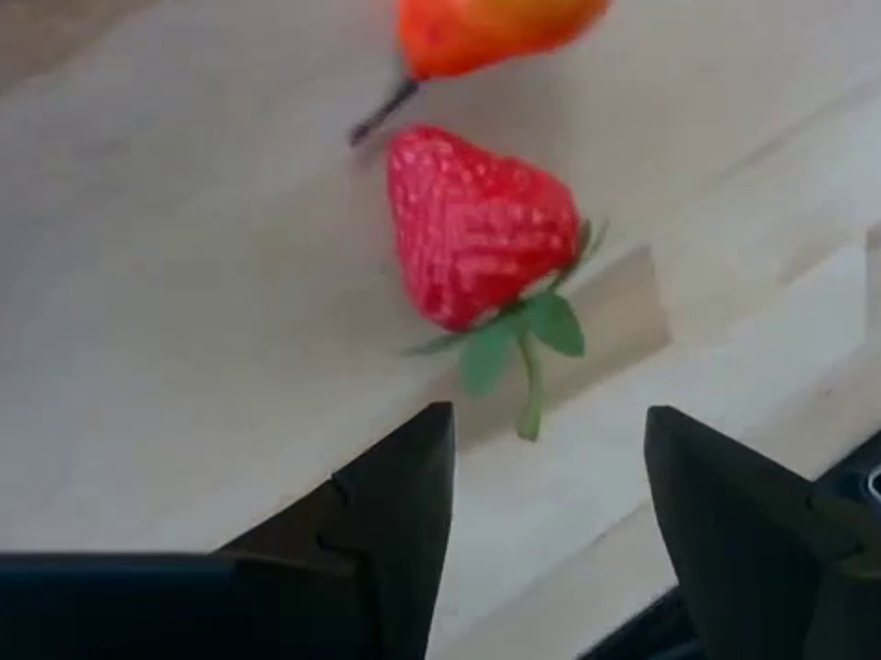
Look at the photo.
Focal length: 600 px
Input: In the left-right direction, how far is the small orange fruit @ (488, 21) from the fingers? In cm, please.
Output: 1.0 cm left.
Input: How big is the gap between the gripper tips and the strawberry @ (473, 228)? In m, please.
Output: 0.042 m.
